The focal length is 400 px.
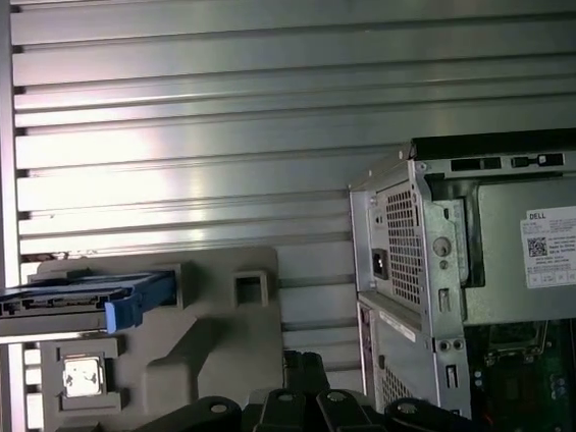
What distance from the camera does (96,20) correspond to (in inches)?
14.88

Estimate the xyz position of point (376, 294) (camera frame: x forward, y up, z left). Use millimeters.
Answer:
(342, -66, -74)

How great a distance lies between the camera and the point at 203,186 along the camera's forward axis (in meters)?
0.38

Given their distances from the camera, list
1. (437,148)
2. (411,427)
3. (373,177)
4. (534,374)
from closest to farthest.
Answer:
(411,427) → (437,148) → (373,177) → (534,374)

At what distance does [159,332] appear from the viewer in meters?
0.36

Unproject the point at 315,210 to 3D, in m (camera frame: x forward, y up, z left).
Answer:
(0.379, 0.005, -0.026)

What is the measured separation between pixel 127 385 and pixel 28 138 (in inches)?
9.77

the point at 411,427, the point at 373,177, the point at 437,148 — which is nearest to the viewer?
the point at 411,427

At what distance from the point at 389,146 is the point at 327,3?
0.15m

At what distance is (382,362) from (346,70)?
263 millimetres

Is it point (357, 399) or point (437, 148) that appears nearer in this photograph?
point (357, 399)

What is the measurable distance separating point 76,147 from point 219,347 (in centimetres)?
23.0

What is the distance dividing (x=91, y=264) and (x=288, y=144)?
0.699ft

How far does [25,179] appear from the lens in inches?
14.43

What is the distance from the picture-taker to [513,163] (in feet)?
0.70

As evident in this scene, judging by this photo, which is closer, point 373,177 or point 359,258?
point 373,177

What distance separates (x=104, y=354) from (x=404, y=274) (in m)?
0.26

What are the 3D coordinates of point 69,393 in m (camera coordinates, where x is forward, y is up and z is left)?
(0.340, -0.154, 0.189)

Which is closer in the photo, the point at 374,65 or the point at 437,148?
the point at 437,148

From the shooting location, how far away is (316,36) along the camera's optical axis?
1.270 ft

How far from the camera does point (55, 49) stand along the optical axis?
375 mm

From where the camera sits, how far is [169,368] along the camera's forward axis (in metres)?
0.22

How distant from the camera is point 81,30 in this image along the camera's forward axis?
1.236ft
